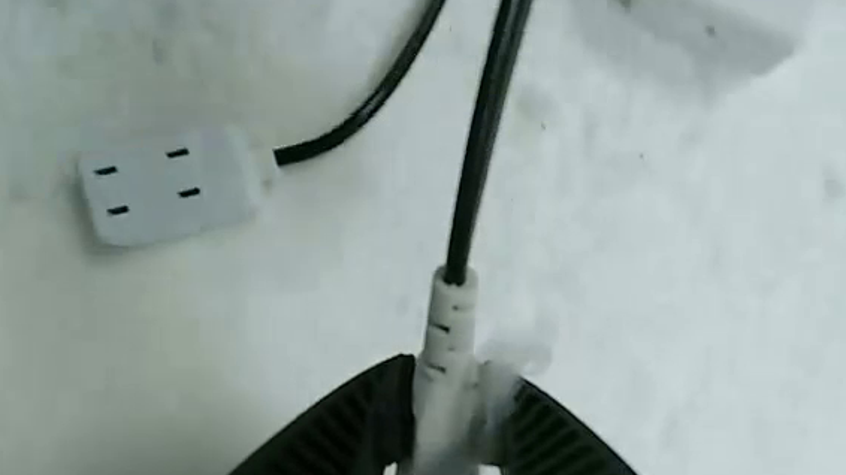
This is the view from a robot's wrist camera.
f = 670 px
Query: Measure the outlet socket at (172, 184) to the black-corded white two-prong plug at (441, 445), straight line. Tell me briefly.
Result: ~13.8 centimeters
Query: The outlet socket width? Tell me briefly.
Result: 3.2 centimeters wide.
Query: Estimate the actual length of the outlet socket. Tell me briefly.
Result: Estimated 5.9 centimeters.
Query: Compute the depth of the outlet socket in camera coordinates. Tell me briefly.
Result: Roughly 21.2 centimeters from the viewpoint.
